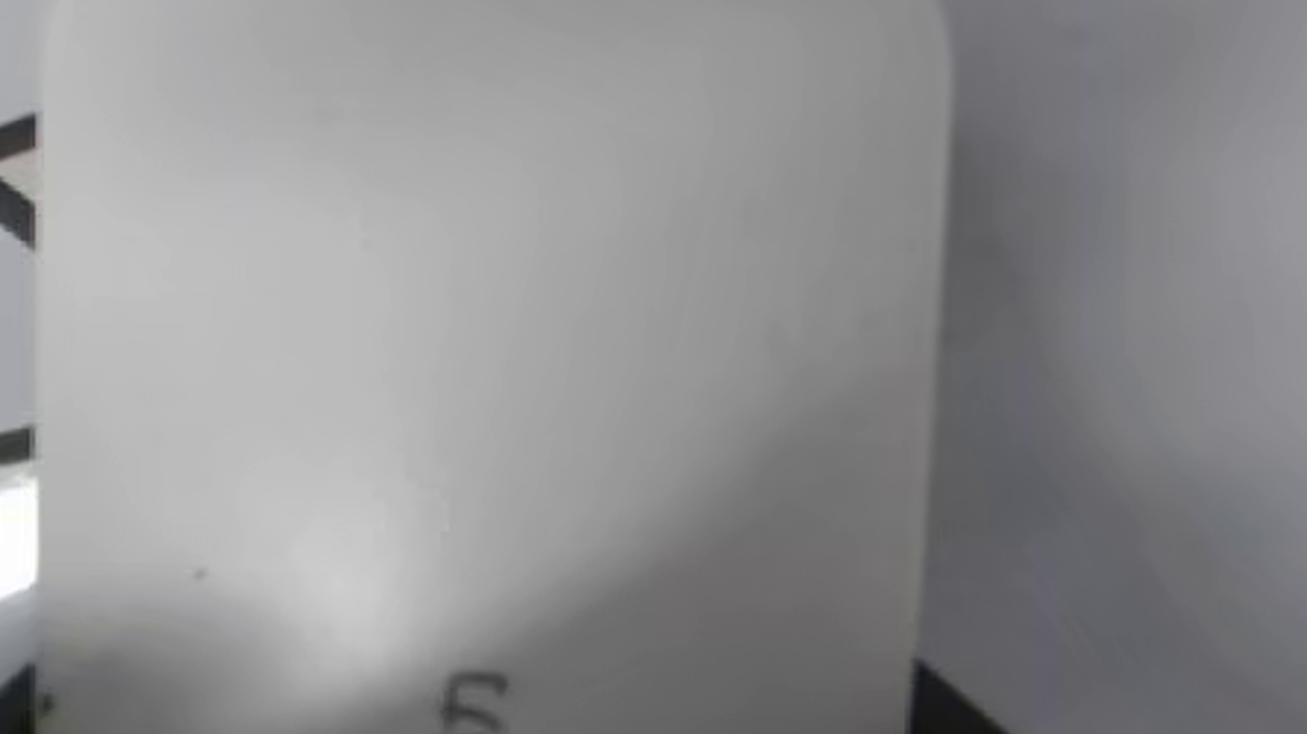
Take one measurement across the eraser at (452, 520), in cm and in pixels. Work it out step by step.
Real span ≈ 6.1 cm
Edge pixels: (43, 518), (924, 524)
Span in the image = √((924 − 43)² + (524 − 518)²) = 881 px
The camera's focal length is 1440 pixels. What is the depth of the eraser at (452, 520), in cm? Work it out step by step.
Depth = focal length × real span / span in the image = 1440 × 6.1 / 881 = 10.0 cm
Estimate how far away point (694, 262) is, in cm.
9.8
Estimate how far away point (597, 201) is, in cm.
9.7
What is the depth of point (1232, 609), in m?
0.153
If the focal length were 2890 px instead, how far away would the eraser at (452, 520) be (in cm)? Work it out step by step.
Depth = focal length × real span / span in the image = 2890 × 6.1 / 881 = 20.0 cm
